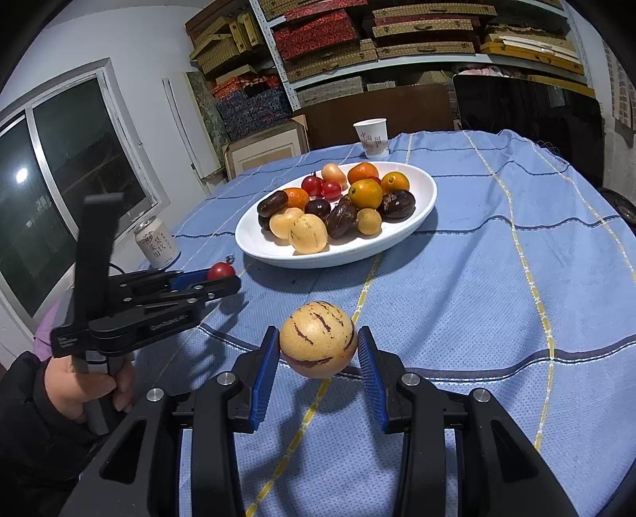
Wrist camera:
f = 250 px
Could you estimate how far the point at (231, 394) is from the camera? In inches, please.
2.8 in
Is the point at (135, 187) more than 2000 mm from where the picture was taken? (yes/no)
no
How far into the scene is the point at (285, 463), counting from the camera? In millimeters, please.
114 mm
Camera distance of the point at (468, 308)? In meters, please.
0.157 m
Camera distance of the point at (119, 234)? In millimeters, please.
1031 mm
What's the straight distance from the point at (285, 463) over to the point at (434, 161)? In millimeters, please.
492 mm
